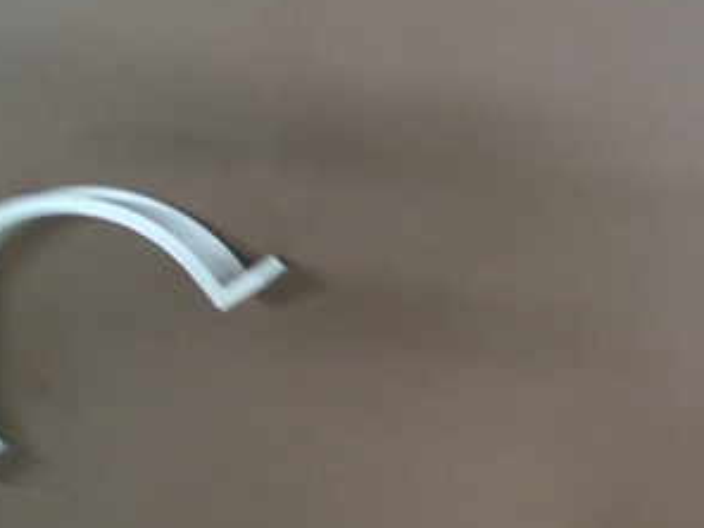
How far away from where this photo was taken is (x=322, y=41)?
0.397m

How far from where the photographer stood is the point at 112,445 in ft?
1.539

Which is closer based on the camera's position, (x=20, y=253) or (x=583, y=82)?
(x=583, y=82)

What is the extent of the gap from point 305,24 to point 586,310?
0.563 feet

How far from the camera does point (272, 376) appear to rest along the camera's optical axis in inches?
17.33

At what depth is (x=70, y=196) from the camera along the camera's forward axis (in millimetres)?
430

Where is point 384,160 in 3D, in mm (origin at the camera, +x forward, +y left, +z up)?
(403, -15, 45)

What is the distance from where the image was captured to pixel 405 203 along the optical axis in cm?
40.5

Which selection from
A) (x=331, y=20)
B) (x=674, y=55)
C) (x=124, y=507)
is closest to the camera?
(x=674, y=55)

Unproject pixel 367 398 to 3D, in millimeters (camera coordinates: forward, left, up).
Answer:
(432, -8, -62)

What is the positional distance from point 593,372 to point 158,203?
208 mm

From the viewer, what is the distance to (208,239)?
42.7 cm

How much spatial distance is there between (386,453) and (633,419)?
116 millimetres

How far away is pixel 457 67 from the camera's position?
1.263ft

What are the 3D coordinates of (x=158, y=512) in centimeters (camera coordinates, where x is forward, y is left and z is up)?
(47.2, 9.1, -12.0)

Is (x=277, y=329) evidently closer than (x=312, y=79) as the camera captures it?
No

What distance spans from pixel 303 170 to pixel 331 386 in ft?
0.329

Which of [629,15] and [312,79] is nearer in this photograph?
[629,15]

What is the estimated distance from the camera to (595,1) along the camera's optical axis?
1.196 ft

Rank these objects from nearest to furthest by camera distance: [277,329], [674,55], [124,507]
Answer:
1. [674,55]
2. [277,329]
3. [124,507]

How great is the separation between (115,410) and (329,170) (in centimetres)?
15.9

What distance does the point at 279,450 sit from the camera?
44.9cm

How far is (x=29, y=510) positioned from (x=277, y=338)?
6.27 inches
